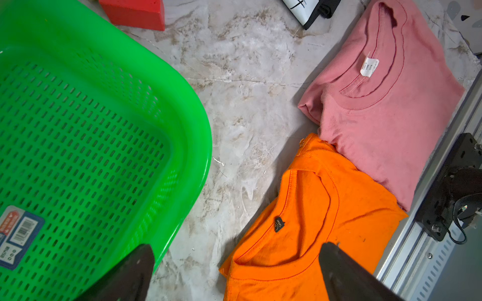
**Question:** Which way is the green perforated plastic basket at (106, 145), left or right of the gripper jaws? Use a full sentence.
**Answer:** The green perforated plastic basket at (106, 145) is positioned to the gripper's left.

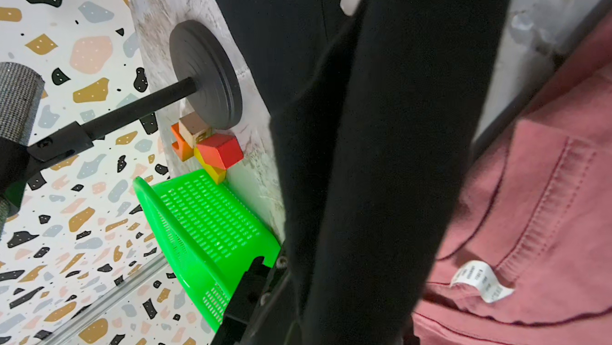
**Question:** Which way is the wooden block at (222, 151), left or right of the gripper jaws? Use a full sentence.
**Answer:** The wooden block at (222, 151) is positioned to the gripper's left.

